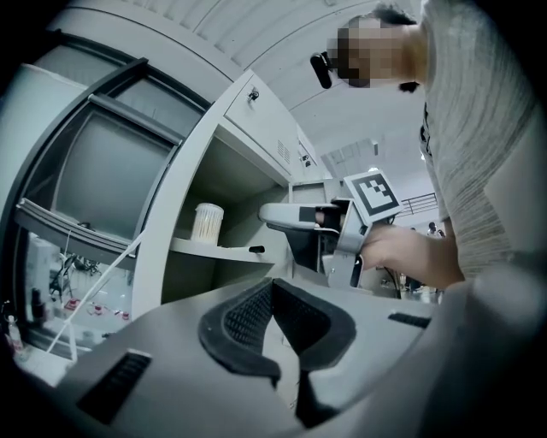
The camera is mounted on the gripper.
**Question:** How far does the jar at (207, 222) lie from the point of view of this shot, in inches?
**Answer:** It's 8.8 in away.

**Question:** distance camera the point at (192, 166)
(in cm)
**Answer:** I'd estimate 15.6 cm.

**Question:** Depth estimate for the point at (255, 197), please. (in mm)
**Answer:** Roughly 502 mm.

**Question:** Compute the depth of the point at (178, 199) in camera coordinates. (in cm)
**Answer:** 13.5 cm from the camera.

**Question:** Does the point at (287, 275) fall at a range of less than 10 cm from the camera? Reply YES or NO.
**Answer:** NO.

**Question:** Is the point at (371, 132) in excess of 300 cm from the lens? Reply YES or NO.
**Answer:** NO.

